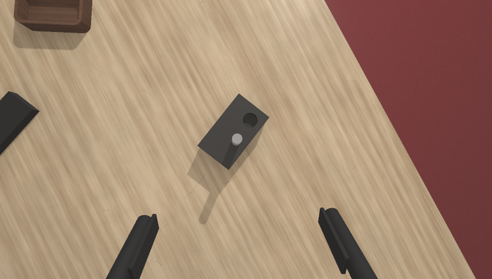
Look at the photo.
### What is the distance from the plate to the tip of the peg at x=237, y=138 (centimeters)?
3.8

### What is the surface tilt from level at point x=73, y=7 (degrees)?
0

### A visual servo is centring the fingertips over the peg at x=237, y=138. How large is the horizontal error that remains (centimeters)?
4.6

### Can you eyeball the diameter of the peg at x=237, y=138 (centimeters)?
1.0

